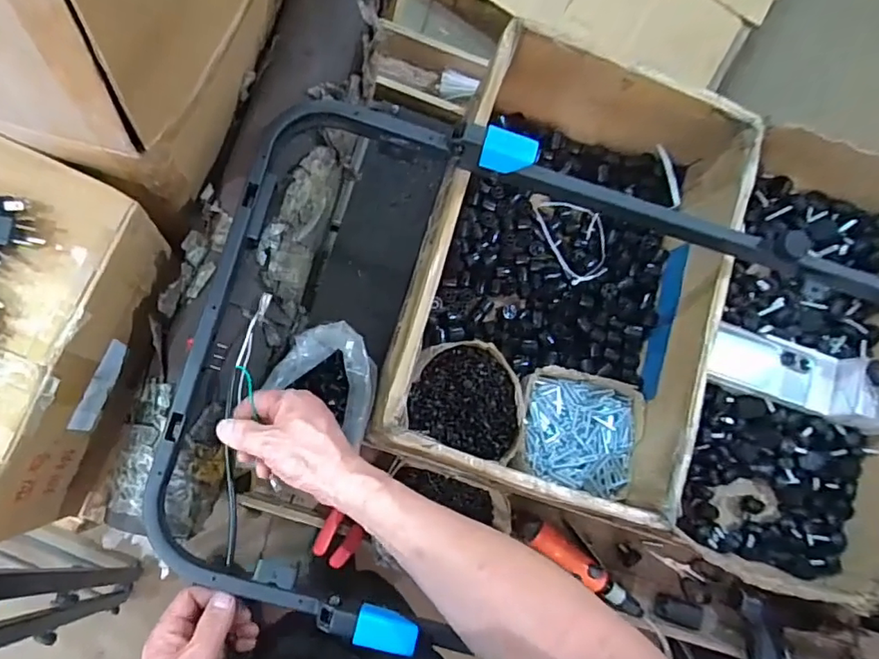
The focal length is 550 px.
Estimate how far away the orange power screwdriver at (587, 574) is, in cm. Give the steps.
Edges: (525, 524), (643, 612)
Real span parallel to the image plane ≈ 20.6 cm
Span in pixels = √((643 - 525)² + (612 - 524)²) = 147 px
Depth = focal length · real span / span in pixels = 550 · 20.6 / 147 = 77.1 cm
